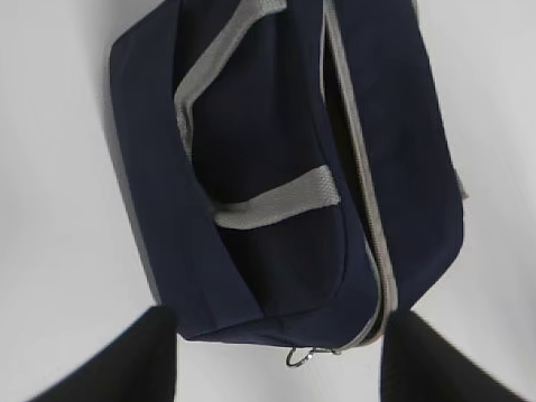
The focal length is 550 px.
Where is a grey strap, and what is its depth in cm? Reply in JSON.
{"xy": [313, 190], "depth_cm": 25.8}
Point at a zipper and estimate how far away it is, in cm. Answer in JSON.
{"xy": [378, 252], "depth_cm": 27.9}
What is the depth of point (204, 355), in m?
0.39
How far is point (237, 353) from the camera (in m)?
0.40
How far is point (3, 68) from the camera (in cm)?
35.5
